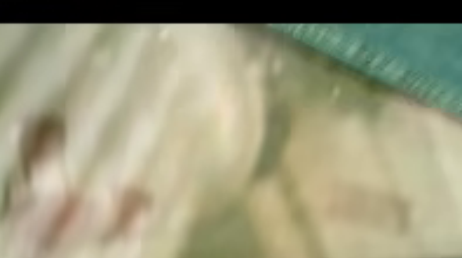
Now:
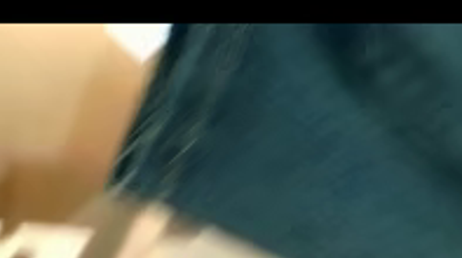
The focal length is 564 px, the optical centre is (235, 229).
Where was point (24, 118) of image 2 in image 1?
out of view
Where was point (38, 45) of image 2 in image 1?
out of view
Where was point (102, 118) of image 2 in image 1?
out of view
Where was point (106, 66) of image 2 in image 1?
out of view
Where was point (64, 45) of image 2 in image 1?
out of view
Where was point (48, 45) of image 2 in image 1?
out of view
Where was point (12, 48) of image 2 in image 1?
out of view
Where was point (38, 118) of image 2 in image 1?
out of view
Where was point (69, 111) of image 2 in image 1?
out of view
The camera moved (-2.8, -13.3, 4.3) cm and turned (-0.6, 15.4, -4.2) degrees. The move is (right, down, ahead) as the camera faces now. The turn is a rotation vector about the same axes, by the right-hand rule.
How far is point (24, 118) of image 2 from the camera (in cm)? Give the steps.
In image 1: out of view, so can't triangulate
Estimated depth ≈ 22.9 cm
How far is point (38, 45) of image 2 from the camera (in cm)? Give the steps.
In image 1: out of view, so can't triangulate
Estimated depth ≈ 22.9 cm
